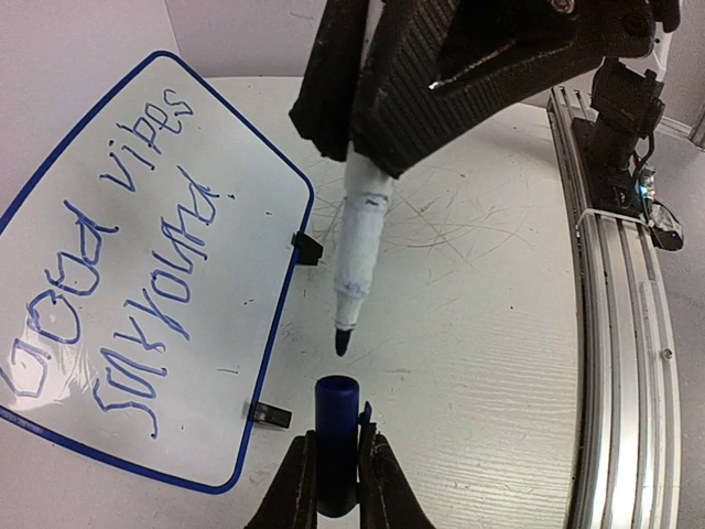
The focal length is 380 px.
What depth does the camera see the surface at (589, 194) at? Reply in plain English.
Looking through the camera, the surface at (589, 194) is about 37.6 centimetres away.
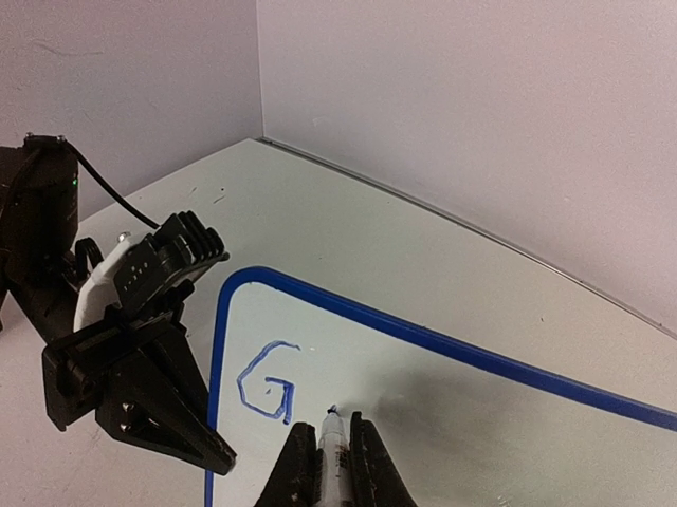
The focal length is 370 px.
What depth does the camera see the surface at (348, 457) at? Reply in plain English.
Looking through the camera, the surface at (348, 457) is about 7.6 centimetres away.
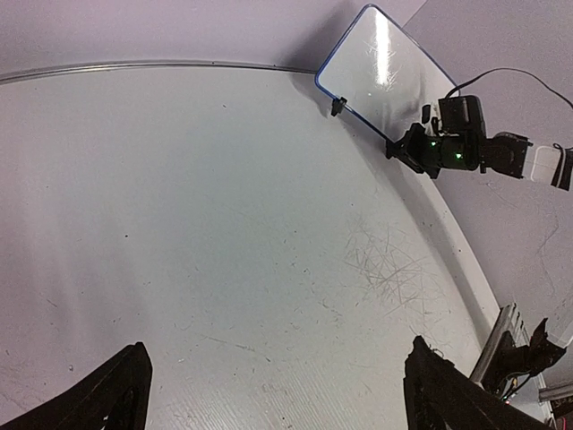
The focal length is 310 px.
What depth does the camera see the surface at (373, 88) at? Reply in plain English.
Looking through the camera, the surface at (373, 88) is about 55.5 centimetres away.
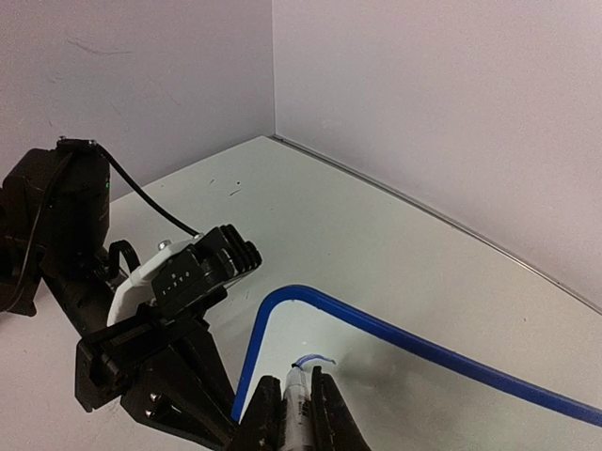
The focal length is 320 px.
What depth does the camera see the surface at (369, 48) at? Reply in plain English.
Looking through the camera, the surface at (369, 48) is about 49.5 centimetres away.
